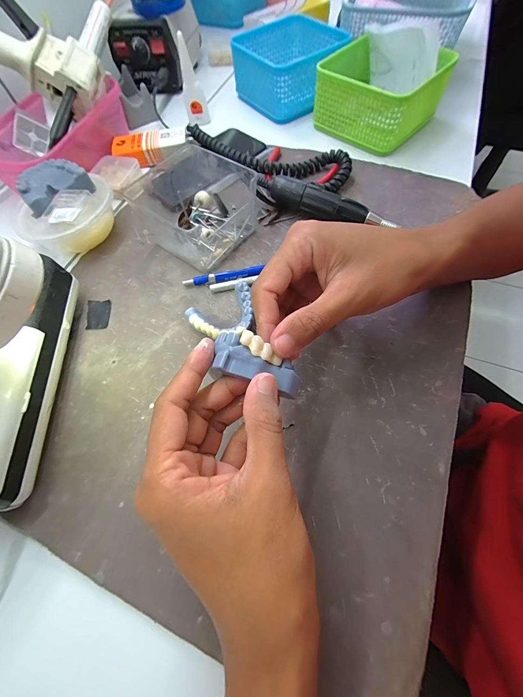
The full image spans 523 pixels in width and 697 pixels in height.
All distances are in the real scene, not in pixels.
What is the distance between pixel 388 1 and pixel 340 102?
0.22 m

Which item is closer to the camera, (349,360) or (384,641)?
(384,641)

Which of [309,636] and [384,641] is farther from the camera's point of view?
[384,641]

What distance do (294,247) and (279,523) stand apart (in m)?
0.14

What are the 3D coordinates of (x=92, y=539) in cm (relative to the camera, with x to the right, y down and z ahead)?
(-11.6, 13.1, 18.9)

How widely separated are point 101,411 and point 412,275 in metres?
0.25

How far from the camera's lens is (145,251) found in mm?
308

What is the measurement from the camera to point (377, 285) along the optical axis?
0.524 feet

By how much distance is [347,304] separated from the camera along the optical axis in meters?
0.16

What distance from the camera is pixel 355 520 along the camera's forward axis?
18.5 centimetres

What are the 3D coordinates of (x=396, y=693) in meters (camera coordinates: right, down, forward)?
(0.073, 0.187, 0.150)

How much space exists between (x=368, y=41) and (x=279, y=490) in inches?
21.09

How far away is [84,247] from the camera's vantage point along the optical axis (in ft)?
0.99

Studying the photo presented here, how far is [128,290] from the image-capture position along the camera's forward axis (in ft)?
0.94

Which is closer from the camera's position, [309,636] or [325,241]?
[309,636]

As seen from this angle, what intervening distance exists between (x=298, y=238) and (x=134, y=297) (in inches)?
7.48

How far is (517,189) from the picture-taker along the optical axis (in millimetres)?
243

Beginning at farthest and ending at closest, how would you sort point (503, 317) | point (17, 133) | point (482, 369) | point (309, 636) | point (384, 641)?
point (482, 369) > point (503, 317) > point (17, 133) > point (384, 641) > point (309, 636)

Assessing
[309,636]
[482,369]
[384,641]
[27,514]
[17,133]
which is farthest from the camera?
[482,369]

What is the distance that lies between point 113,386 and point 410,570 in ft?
0.84

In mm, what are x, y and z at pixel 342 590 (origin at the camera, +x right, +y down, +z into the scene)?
(50, 149, 171)

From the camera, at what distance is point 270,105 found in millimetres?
396

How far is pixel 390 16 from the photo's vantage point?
34.9cm
